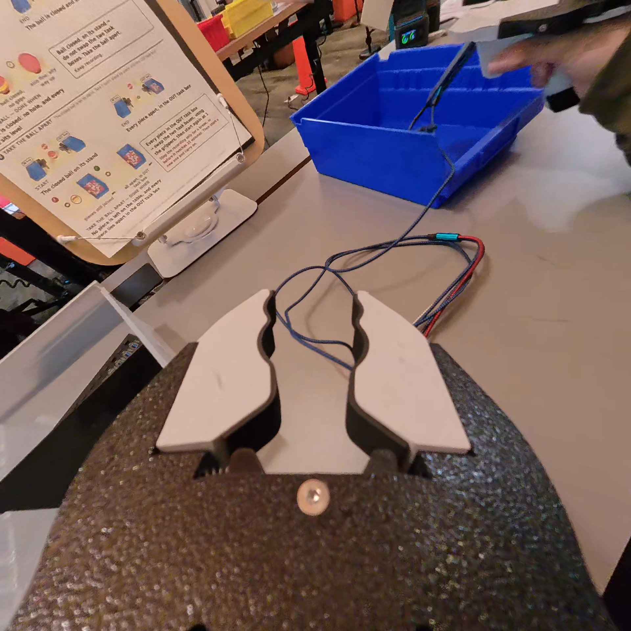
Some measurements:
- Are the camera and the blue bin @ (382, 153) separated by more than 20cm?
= Yes.
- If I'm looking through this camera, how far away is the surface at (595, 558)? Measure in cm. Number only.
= 16.0
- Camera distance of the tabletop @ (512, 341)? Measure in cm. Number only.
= 24.0
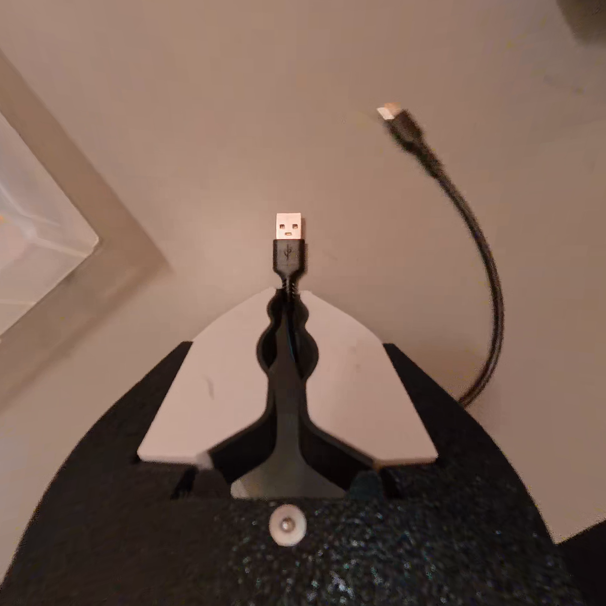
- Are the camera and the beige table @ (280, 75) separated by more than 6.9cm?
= Yes.
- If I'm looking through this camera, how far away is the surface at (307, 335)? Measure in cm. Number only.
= 9.9
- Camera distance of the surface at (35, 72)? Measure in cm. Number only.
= 15.8
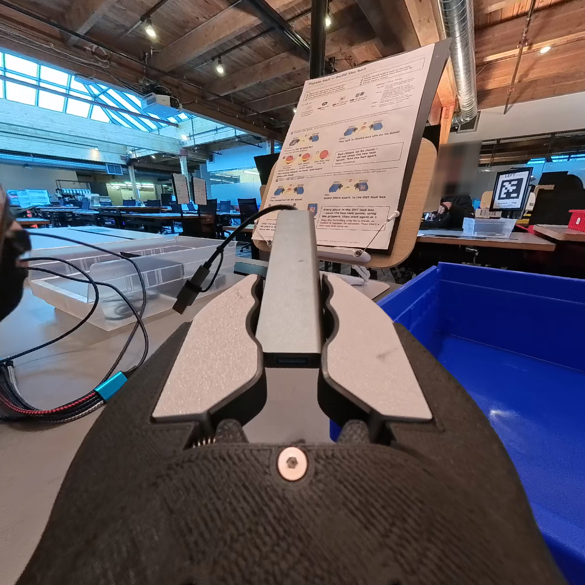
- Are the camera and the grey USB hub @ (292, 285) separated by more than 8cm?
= Yes.
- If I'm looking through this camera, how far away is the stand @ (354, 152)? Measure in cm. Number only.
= 47.3
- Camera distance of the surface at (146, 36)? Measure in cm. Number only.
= 396.8
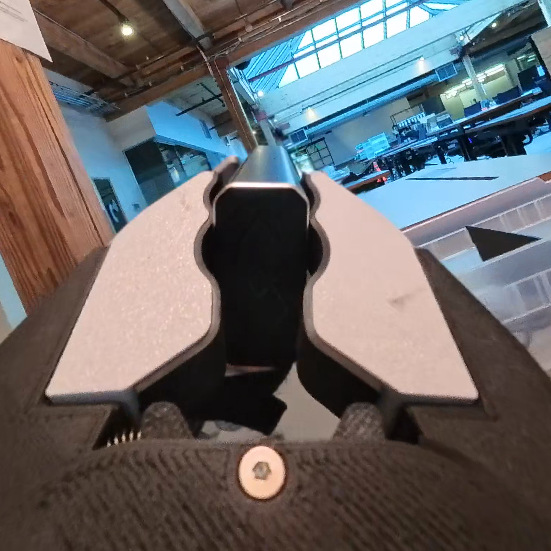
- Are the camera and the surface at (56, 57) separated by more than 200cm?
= Yes.
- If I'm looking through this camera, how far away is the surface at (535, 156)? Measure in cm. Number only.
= 95.6
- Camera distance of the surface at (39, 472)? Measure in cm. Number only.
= 5.8
